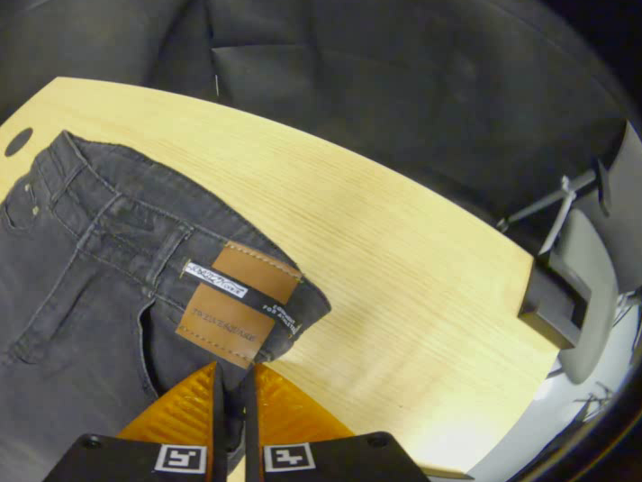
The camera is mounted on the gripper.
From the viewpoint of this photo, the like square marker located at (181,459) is 1.8 inches away.
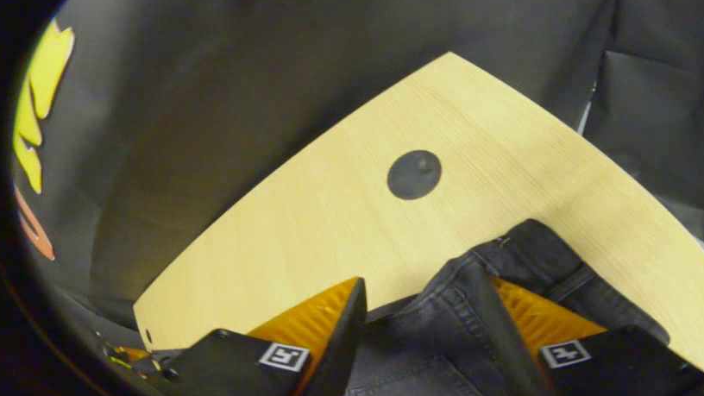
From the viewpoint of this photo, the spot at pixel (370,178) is 11.1 inches away.
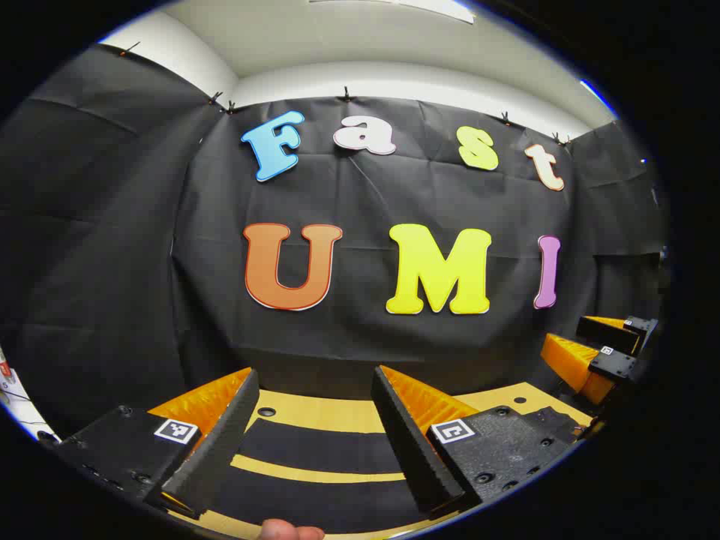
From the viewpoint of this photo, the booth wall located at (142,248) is 19.2 inches away.
